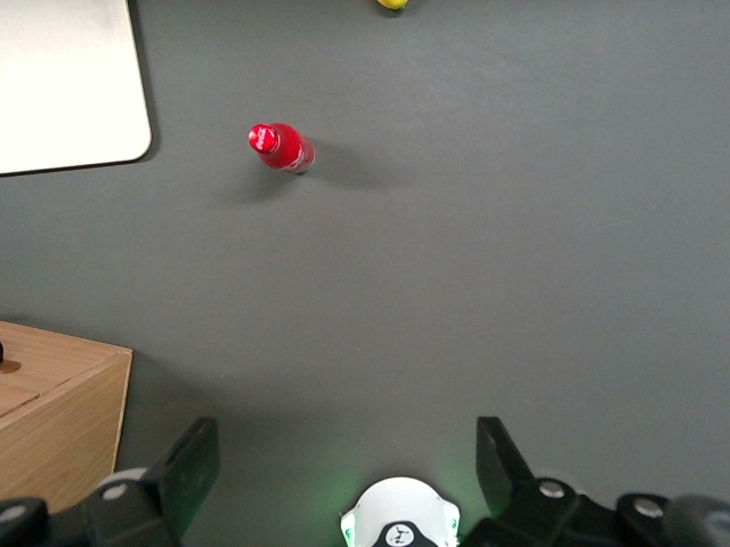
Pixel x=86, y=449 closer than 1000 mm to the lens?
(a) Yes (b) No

a

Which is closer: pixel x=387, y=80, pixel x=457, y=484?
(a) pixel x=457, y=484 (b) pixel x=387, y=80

b

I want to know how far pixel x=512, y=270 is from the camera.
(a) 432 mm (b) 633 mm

b

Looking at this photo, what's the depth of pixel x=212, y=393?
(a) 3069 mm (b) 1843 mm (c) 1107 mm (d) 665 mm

d

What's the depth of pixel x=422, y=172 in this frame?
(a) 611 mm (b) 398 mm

a

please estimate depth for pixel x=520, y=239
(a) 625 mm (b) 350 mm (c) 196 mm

a

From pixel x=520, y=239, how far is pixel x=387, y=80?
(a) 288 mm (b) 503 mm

a

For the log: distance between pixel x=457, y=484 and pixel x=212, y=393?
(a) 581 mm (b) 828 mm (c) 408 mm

c

